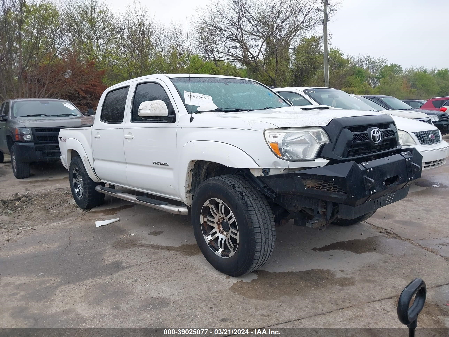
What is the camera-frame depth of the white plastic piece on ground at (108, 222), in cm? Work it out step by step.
Opposite edges: (95, 224), (119, 220)
Physical span parallel to the image plane ≈ 33.8 cm
Span in pixels = √((119 − 95)² + (224 − 220)²) = 24 px
Focal length ≈ 360 px
Distance from the camera = focal length × physical span / span in pixels = 360 × 33.8 / 24 = 507.0 cm
